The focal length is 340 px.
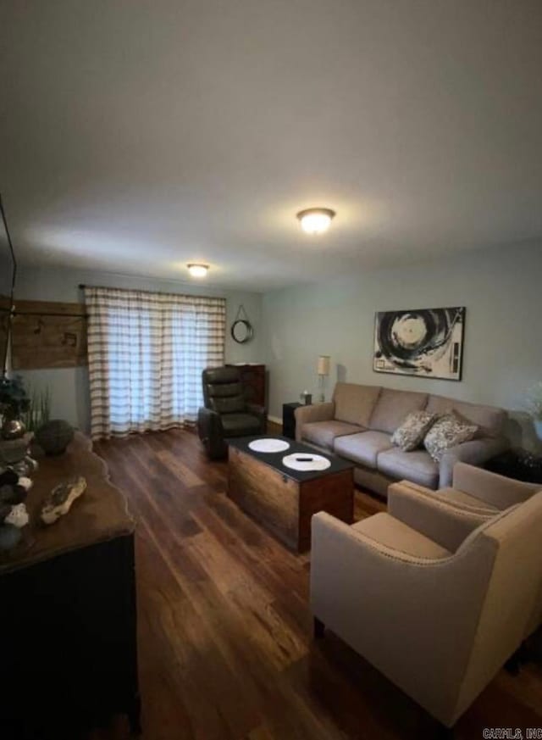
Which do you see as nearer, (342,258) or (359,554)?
(359,554)

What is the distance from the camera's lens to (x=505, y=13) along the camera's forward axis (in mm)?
893

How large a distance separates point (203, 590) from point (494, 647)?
1.43 m

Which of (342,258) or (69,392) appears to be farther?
(69,392)

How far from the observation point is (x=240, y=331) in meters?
5.93

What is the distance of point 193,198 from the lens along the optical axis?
2.10 metres

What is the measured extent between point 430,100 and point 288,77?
530mm

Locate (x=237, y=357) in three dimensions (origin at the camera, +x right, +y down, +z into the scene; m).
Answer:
(-0.59, -0.23, 5.96)

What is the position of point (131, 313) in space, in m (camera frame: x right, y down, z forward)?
(-1.96, -0.80, 4.74)

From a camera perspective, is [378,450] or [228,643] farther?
[378,450]

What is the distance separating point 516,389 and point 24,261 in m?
5.35

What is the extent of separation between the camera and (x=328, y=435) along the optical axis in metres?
3.64

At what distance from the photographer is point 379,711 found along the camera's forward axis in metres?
1.32

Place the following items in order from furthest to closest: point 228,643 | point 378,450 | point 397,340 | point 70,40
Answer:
point 397,340 → point 378,450 → point 228,643 → point 70,40

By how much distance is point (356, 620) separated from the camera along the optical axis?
1.41 meters

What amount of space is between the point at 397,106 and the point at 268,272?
10.2 feet

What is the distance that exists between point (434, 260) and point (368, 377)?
1551 millimetres

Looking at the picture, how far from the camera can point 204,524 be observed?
2.63 m

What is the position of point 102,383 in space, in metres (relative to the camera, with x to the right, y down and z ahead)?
(-2.30, 0.19, 4.60)

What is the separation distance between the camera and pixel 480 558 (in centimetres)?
101

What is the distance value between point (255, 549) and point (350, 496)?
0.77 m

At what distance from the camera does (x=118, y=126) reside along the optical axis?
55.9 inches

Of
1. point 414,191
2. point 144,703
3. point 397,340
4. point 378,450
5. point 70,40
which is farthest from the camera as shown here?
point 397,340
